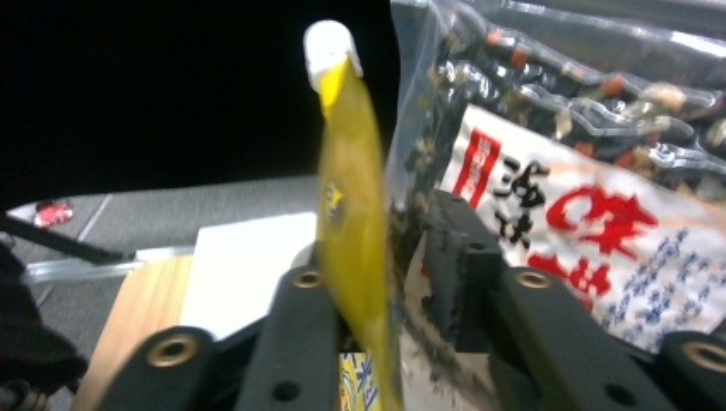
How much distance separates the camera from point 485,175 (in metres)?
0.140

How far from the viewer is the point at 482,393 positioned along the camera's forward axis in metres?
0.182

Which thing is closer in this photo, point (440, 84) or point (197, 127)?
point (440, 84)

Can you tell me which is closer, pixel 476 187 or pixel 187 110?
pixel 476 187

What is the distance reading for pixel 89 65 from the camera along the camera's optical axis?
96.7cm

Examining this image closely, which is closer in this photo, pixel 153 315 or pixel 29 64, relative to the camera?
pixel 153 315

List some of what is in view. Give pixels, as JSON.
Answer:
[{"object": "pouch", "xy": [353, 223]}, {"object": "clear bag", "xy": [583, 172]}]

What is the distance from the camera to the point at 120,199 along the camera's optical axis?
150.0cm

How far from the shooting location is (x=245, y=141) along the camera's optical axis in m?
1.191

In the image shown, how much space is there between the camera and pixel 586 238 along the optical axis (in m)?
0.126

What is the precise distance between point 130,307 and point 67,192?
1.203 metres

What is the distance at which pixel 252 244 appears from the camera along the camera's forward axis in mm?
347

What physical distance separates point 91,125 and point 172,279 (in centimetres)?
100.1

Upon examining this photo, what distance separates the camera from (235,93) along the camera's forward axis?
1071 mm

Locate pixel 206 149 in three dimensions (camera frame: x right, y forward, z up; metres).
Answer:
(-0.500, 1.192, 0.177)

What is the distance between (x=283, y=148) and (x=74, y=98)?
0.583 metres

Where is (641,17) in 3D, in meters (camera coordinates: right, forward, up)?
(0.077, 0.102, 0.051)
